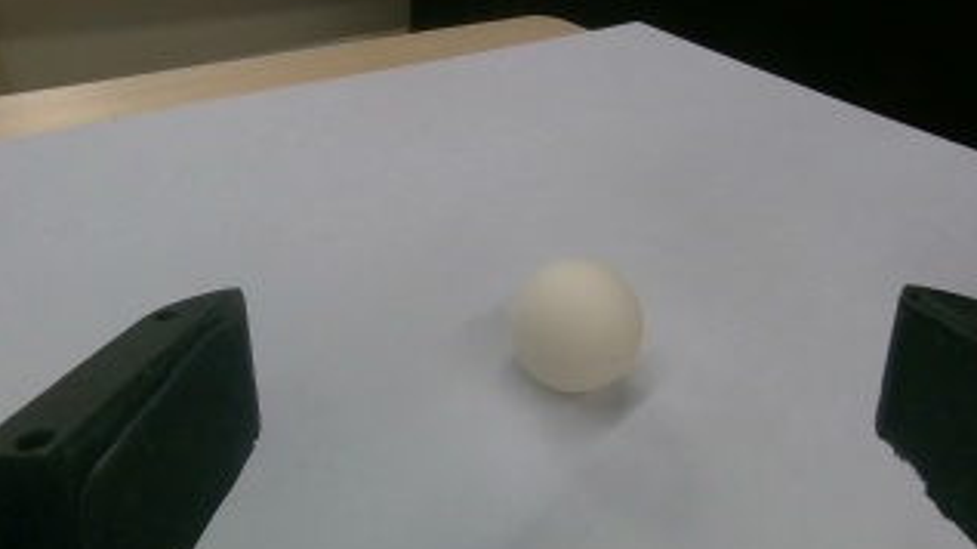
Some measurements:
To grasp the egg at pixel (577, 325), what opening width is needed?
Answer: approximately 3.8 cm
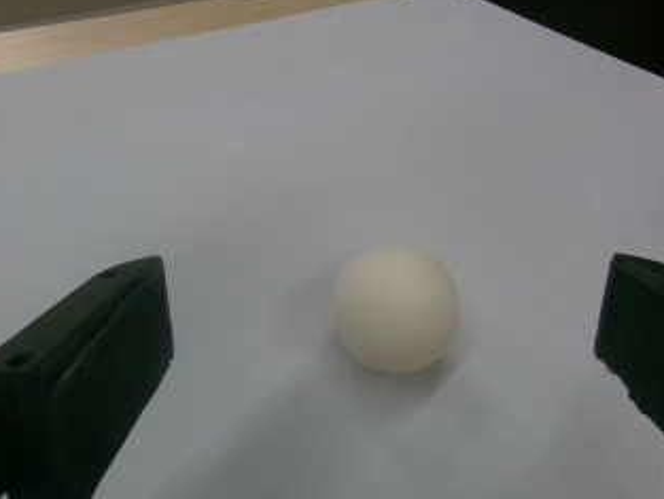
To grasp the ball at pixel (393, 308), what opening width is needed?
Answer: approximately 3.8 cm
